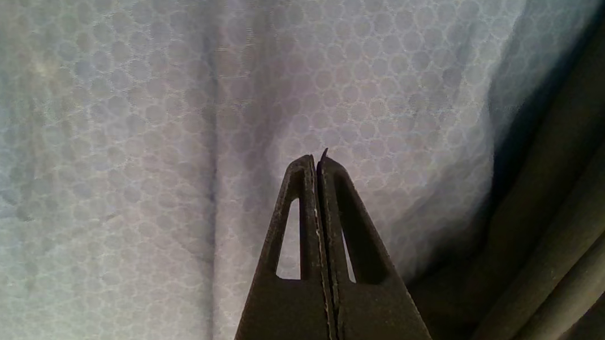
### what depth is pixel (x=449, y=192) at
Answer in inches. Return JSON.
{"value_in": 6.4}

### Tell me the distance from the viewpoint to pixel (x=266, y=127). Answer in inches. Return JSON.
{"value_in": 5.3}

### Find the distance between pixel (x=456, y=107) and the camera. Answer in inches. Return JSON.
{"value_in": 5.7}

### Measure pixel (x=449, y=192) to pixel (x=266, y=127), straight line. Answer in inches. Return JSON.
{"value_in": 3.4}

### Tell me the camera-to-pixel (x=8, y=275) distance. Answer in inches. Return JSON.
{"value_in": 5.7}

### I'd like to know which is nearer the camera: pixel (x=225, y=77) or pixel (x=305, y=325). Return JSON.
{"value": "pixel (x=305, y=325)"}

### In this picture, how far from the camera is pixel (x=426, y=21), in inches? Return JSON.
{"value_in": 5.2}

